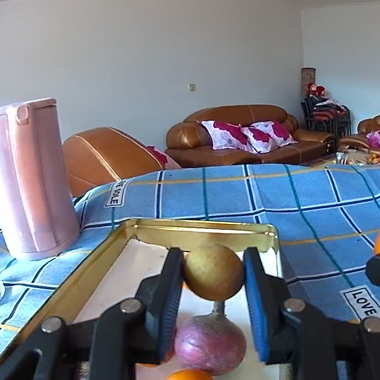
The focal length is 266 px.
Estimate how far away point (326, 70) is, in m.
3.988
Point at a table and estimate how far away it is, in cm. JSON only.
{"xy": [329, 204], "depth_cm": 42.5}
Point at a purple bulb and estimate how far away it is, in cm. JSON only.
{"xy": [211, 344], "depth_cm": 15.5}
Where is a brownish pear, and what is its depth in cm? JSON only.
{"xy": [213, 270], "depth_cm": 10.3}
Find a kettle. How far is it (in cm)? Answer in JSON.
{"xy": [28, 177], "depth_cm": 25.4}
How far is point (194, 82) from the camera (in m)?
2.892
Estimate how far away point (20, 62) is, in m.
1.636
